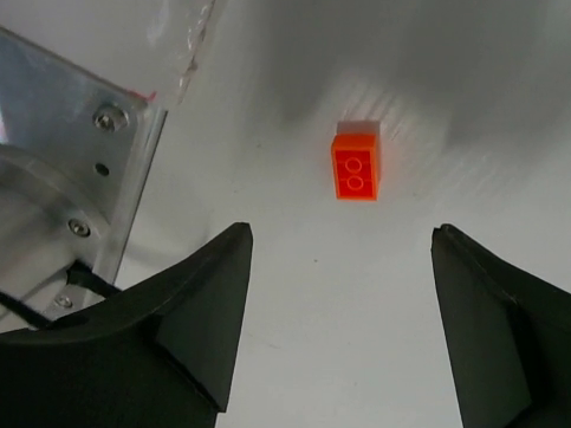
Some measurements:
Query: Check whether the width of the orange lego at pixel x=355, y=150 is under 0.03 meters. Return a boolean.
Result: True
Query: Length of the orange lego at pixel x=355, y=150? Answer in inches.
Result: 1.0 inches
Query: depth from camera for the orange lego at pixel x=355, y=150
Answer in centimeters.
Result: 16.8 centimeters
